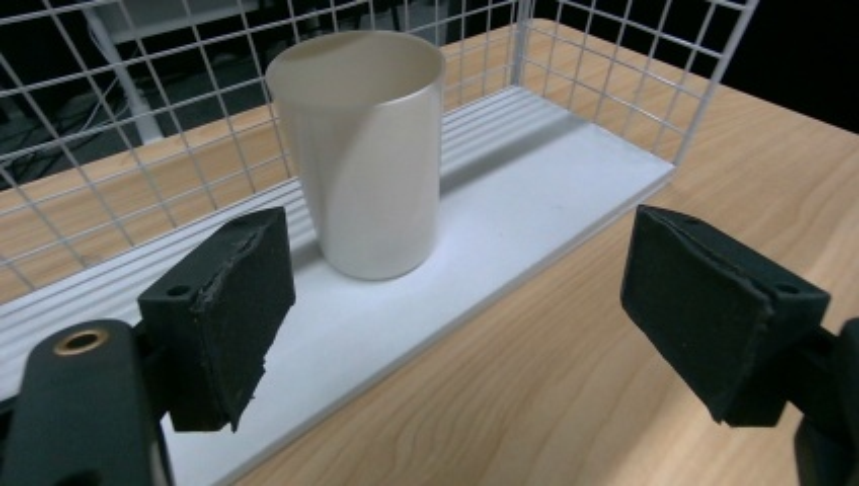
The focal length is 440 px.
(1) Is the cream cup more than 1.9in in width? Write 1 for yes and 0 for no.
Solution: 1
(2) Tell me the actual length of the cream cup.
Solution: 4.6in
